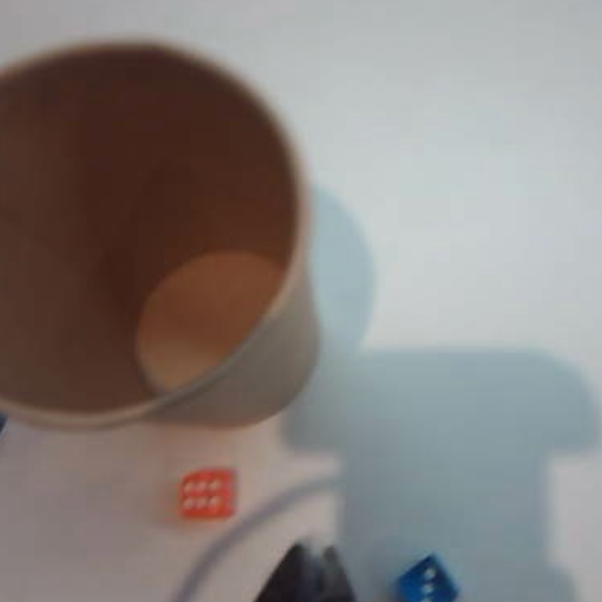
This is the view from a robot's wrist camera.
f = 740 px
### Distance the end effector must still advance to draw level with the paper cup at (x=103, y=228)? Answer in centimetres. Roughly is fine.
10 cm

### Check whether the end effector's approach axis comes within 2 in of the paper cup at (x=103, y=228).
no

